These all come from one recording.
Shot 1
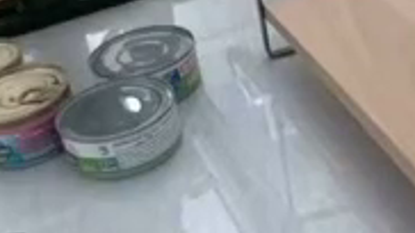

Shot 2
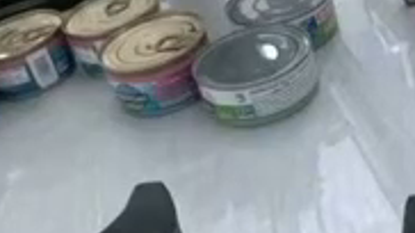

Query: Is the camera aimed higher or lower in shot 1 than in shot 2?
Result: higher
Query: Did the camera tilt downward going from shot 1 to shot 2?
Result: yes
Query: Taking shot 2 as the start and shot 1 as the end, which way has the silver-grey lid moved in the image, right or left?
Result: left
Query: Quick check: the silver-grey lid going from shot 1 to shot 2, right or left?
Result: right
